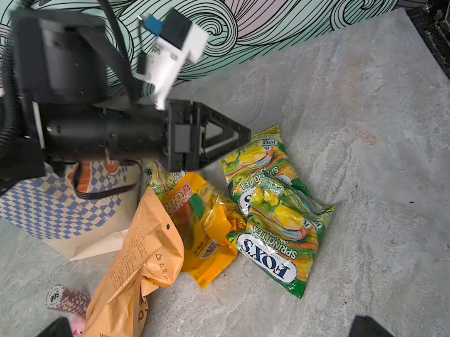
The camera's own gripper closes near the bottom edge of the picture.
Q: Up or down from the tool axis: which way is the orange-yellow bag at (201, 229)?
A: down
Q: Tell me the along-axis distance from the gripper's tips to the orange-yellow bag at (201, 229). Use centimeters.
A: 31.6
